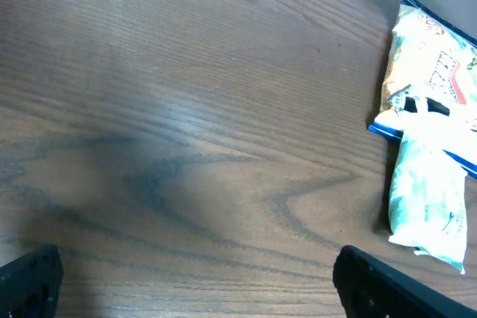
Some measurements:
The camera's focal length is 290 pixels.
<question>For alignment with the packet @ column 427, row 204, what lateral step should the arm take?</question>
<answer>My estimate is 20.9 cm to the right.</answer>
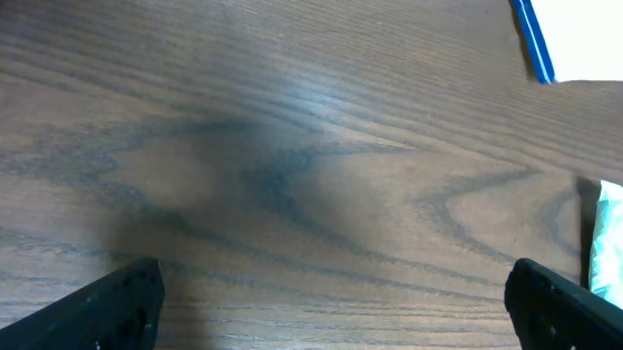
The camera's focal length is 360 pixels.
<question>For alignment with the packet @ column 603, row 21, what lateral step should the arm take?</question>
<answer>My estimate is 25.1 cm to the right.</answer>
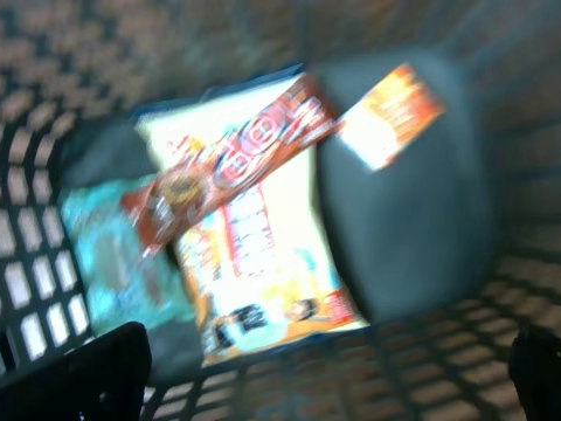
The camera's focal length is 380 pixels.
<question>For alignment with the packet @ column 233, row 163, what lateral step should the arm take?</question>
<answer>My estimate is 7.1 cm to the left.</answer>
